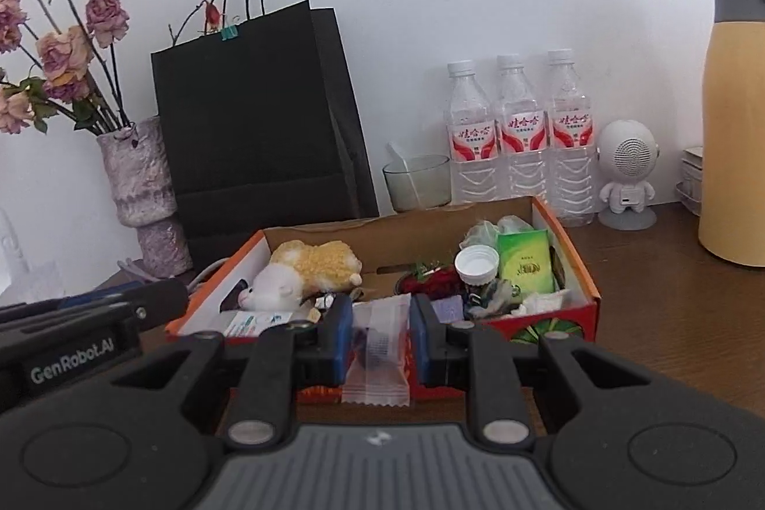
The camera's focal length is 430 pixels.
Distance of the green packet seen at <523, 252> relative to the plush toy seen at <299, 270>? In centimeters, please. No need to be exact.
23 centimetres
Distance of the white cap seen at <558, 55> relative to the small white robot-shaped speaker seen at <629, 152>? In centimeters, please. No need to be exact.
15 centimetres
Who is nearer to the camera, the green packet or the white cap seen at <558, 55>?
The green packet is closer to the camera.
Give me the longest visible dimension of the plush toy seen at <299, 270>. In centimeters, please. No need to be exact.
It's about 13 centimetres long.
